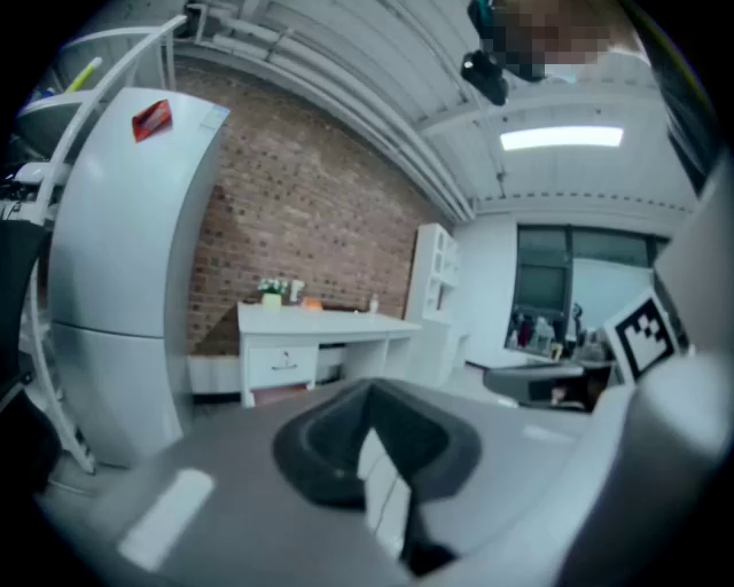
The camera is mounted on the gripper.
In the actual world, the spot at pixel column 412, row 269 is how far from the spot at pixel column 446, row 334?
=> 0.92 m.
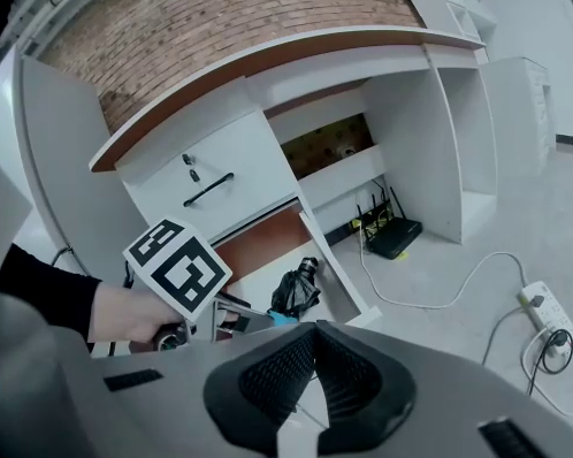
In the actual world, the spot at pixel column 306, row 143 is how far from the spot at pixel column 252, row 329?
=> 0.86 m.
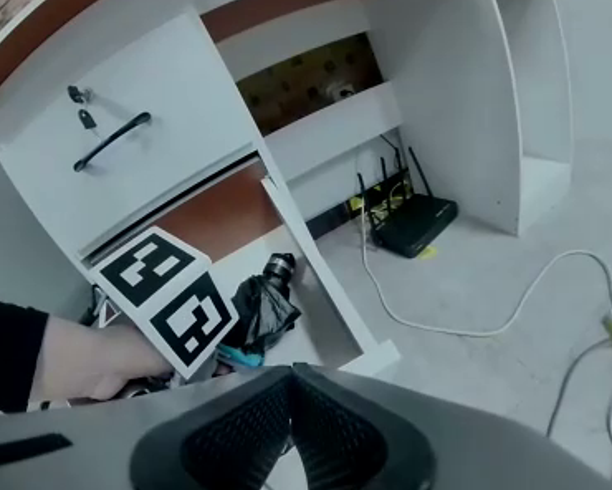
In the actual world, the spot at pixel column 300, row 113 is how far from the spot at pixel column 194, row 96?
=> 0.64 m.
